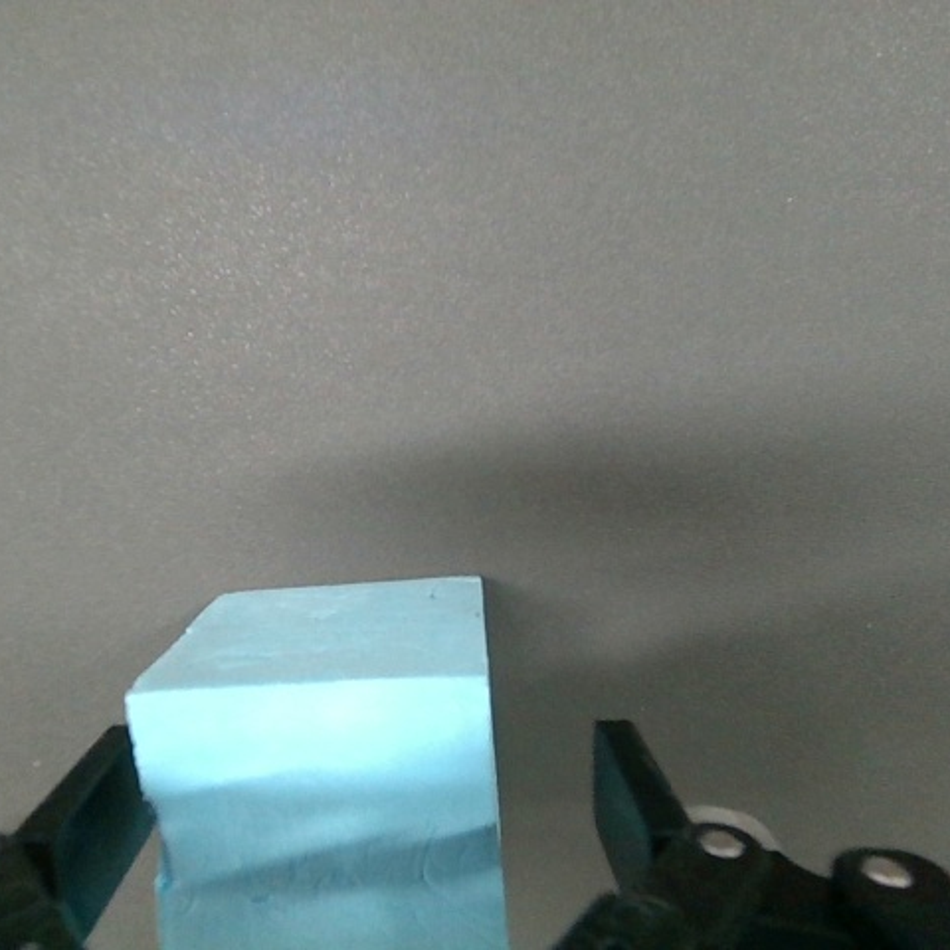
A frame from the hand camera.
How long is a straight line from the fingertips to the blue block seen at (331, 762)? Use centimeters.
4.7cm away.
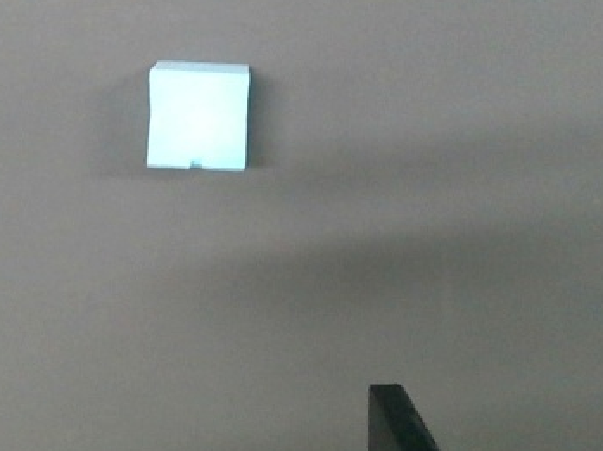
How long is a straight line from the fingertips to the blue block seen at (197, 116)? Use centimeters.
25.2cm away.
